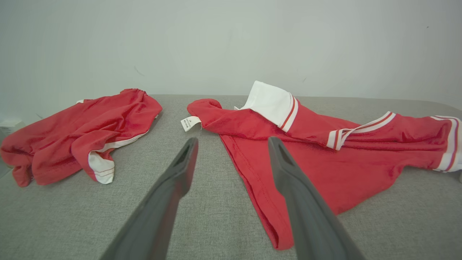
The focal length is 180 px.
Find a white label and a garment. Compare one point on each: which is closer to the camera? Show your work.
White label: at (190, 121), depth ≈ 28.8 cm
Garment: at (66, 143), depth ≈ 22.1 cm
Depths: 22.1 < 28.8
Answer: garment
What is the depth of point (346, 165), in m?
0.235
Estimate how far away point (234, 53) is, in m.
0.547
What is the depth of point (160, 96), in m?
0.453
